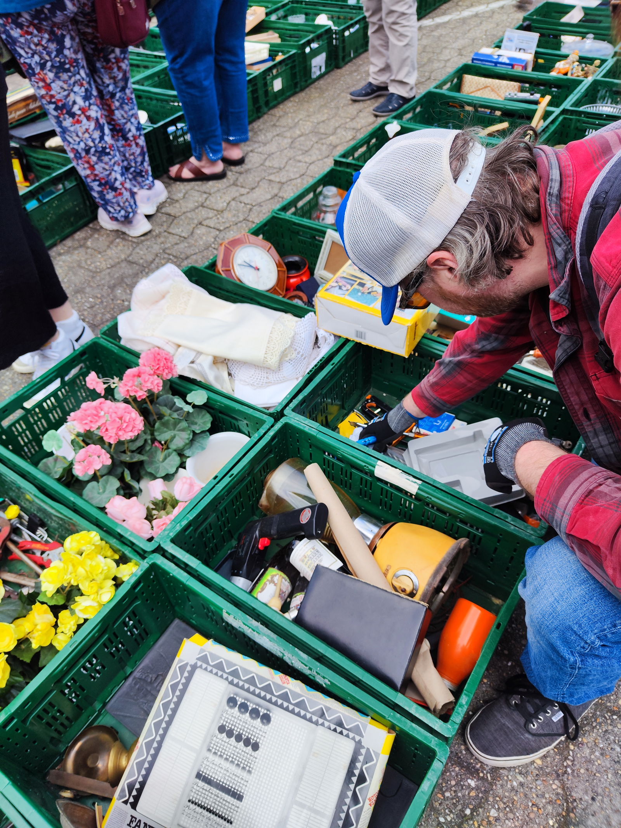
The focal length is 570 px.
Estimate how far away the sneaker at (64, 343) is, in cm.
181.2
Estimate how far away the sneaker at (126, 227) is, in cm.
242.2
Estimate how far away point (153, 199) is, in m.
2.456
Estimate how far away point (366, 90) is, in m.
3.214
